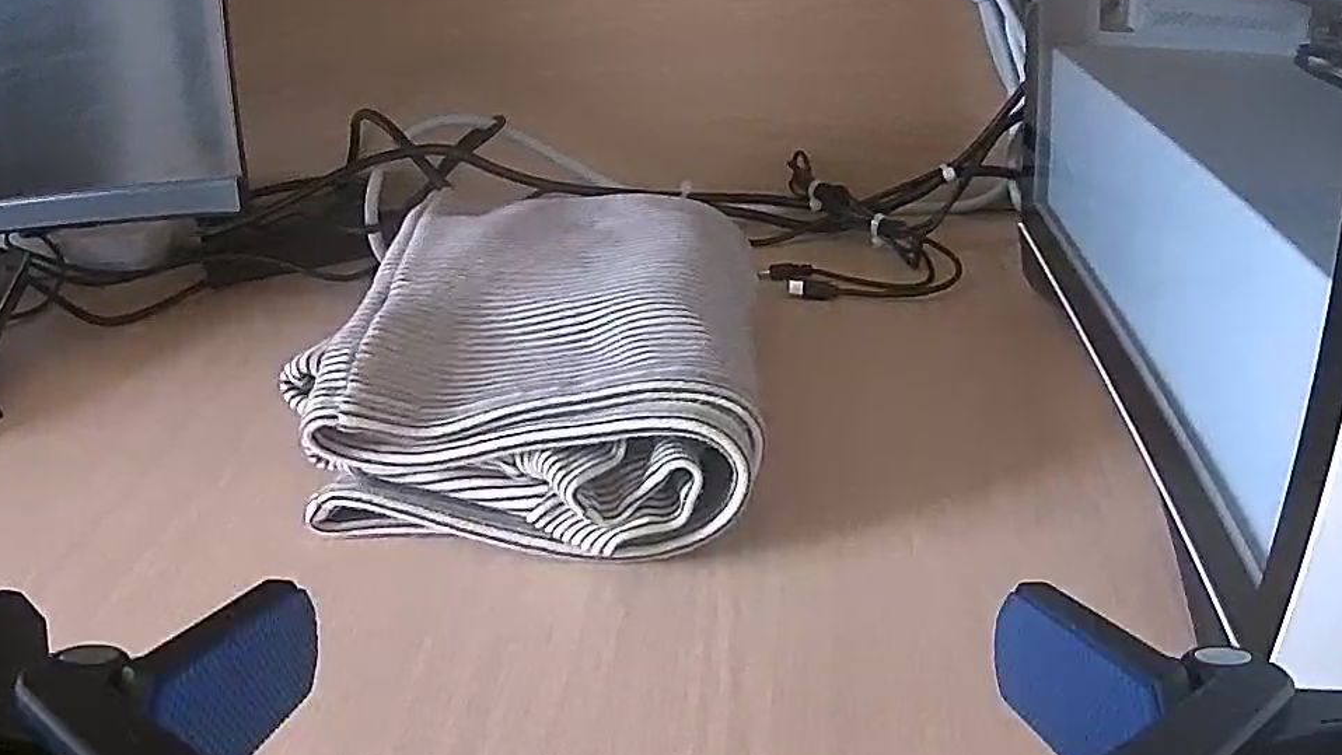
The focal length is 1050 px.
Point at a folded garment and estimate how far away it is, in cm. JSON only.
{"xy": [554, 378], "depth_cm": 34.3}
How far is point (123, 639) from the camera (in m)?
0.310
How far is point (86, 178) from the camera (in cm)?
43.5
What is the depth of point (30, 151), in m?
0.434
